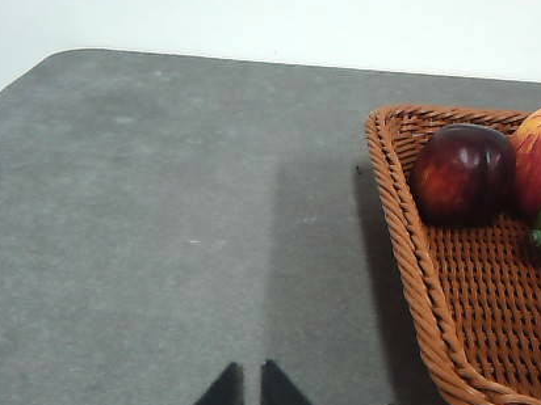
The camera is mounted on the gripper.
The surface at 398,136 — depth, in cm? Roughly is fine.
43
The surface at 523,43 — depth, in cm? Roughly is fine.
70
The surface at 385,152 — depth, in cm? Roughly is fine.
37
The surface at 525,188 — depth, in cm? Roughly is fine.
38
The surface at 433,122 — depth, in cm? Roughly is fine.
43
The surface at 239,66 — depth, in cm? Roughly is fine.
72
